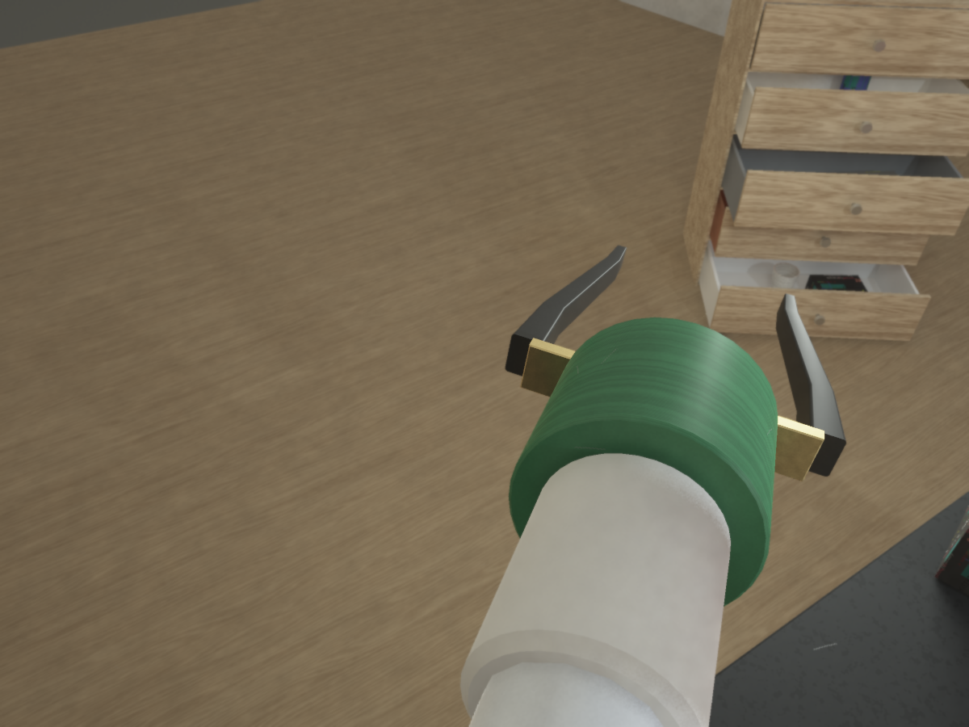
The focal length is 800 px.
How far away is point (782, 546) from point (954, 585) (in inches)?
43.34

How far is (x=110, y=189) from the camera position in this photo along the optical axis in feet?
8.951

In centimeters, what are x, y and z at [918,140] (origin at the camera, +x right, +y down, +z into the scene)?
(104.4, -53.7, 191.7)

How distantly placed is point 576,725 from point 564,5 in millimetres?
4443

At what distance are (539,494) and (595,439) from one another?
0.029m

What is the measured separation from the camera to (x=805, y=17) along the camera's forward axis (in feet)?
5.974

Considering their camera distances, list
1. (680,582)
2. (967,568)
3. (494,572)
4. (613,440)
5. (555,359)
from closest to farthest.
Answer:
(680,582), (613,440), (555,359), (967,568), (494,572)

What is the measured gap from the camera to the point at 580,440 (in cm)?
22.6

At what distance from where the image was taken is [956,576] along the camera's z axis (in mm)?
629

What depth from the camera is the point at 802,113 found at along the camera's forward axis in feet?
6.200

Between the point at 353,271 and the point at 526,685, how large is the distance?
2.291m

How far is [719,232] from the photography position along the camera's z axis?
213.4 cm

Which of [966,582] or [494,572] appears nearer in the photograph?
[966,582]

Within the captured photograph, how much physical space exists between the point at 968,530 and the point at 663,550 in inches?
20.74

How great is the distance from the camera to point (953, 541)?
652 millimetres

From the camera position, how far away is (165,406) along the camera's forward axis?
196.8cm

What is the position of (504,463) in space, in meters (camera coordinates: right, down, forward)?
(0.046, 0.231, 1.846)

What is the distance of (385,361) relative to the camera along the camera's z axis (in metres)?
2.099

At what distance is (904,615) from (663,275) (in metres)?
1.847

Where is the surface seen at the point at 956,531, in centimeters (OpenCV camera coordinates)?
(40.0, 14.2, 67.5)

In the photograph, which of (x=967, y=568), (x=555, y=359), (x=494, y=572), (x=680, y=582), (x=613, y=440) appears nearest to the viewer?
(x=680, y=582)

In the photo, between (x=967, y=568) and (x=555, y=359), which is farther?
(x=967, y=568)
